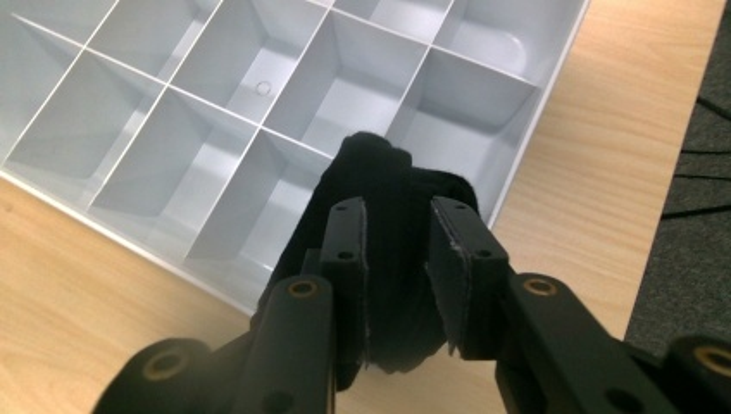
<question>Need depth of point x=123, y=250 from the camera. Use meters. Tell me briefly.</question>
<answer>Looks like 0.25 m.</answer>
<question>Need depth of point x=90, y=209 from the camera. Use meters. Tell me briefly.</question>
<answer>Looks like 0.18 m.</answer>
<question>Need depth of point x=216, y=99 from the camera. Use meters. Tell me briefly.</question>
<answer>Looks like 0.25 m.</answer>
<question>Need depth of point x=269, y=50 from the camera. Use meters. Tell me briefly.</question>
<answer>Looks like 0.27 m.</answer>
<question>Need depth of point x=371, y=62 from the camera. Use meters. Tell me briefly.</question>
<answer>Looks like 0.24 m.</answer>
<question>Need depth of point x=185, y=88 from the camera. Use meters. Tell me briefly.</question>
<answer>Looks like 0.22 m.</answer>
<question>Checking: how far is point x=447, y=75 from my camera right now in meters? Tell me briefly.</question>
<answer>It's 0.21 m away.</answer>
